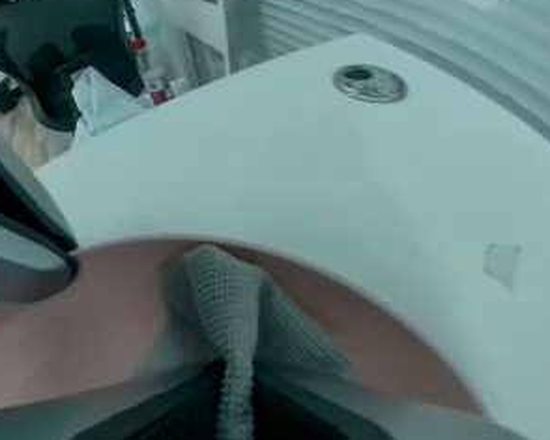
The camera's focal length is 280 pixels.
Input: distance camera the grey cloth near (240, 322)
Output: 10.1 centimetres
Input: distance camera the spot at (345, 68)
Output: 24.7 centimetres
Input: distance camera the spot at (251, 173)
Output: 17.9 centimetres
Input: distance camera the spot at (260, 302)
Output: 10.9 centimetres
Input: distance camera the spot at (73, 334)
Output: 11.5 centimetres
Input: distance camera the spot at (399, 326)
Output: 9.4 centimetres
